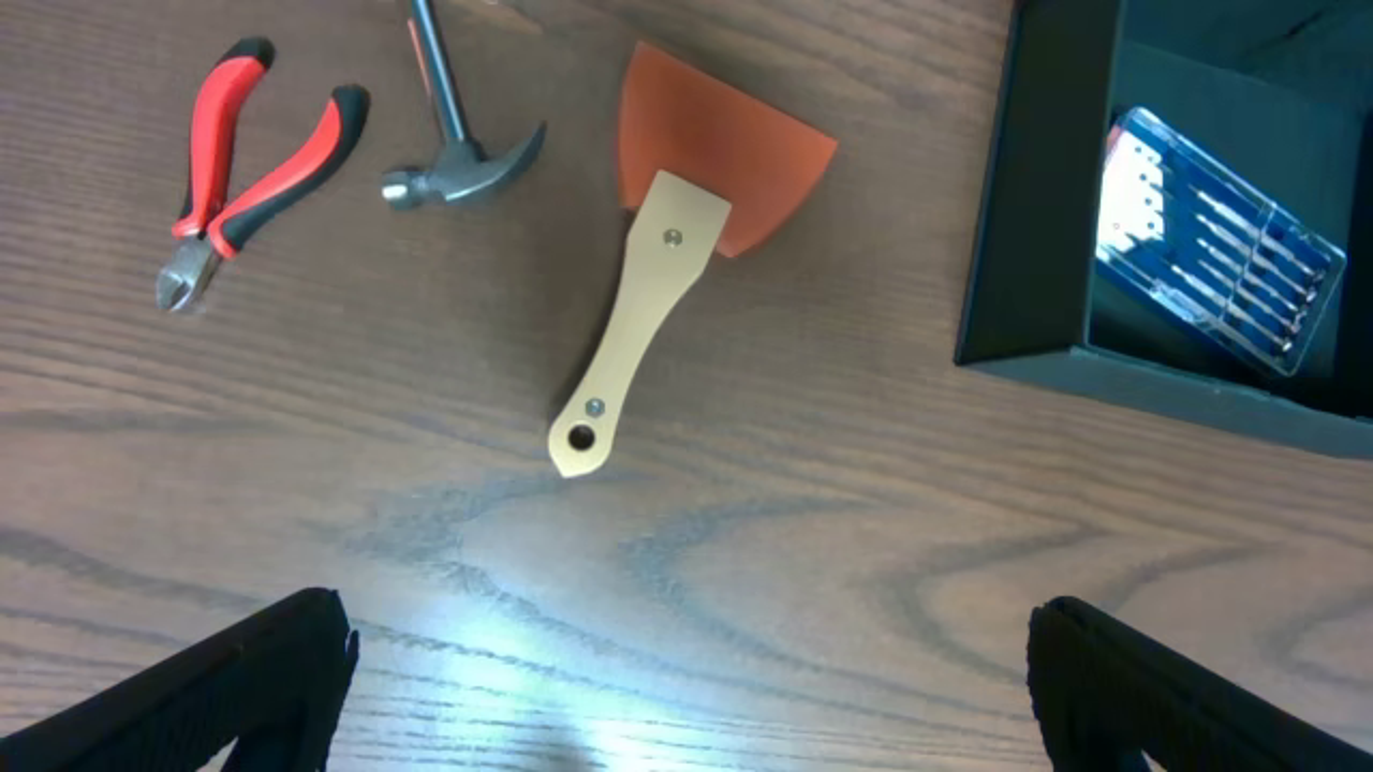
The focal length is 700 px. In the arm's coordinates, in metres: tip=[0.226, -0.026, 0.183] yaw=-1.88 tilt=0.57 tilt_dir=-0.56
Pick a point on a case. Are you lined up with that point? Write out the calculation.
Case: pixel (1213, 236)
Spot straight below the gripper: (612, 513)
Offset right in the image ≈ 0.278 m
Offset up in the image ≈ 0.129 m
Image right, in the arm's axes = (cos(yaw), sin(yaw)) = (cos(-1.88), sin(-1.88)) = (-0.304, -0.953)
Image up, in the arm's axes = (-sin(yaw), cos(yaw)) = (0.953, -0.304)
Move = offset right × image right + offset up × image up = 0.278 × (-0.304, -0.953) + 0.129 × (0.953, -0.304) = (0.038, -0.304) m
Target = tip + move = (0.226, -0.026) + (0.038, -0.304) = (0.264, -0.330) m
Distance to move = √(0.038² + (-0.304)²) = 0.306 m
Lined up (within 0.02 m)? 0.306 ≥ 0.02, so no
